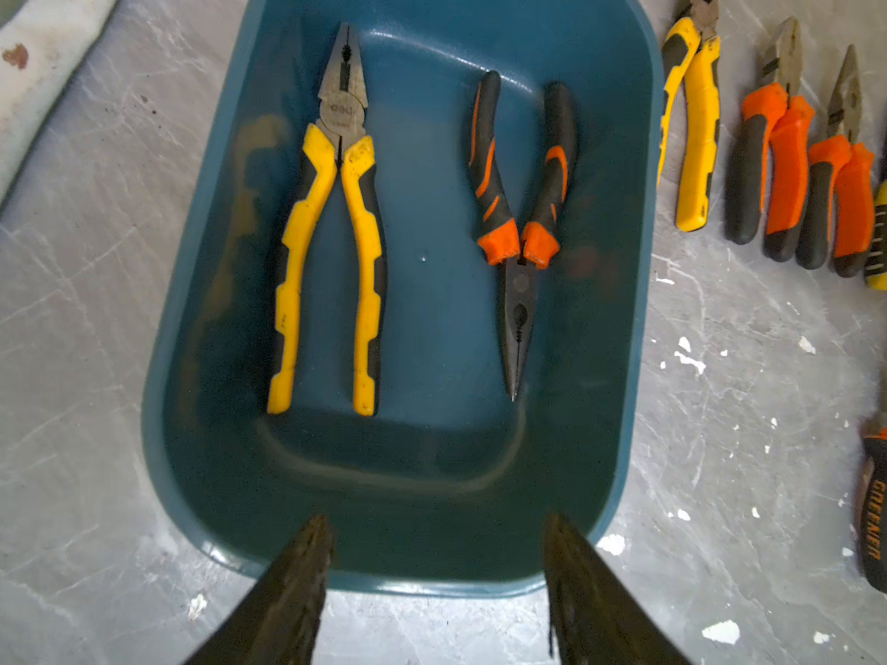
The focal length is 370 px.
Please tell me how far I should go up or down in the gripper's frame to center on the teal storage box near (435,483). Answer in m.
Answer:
0.061 meters down
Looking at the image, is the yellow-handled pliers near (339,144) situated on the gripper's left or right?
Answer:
Left
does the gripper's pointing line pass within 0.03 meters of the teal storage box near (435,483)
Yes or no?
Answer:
No
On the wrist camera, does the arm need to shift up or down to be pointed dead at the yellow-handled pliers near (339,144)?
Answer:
Up
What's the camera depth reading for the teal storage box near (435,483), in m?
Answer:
0.182 meters
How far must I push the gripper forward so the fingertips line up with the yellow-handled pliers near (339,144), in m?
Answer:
0.130 meters
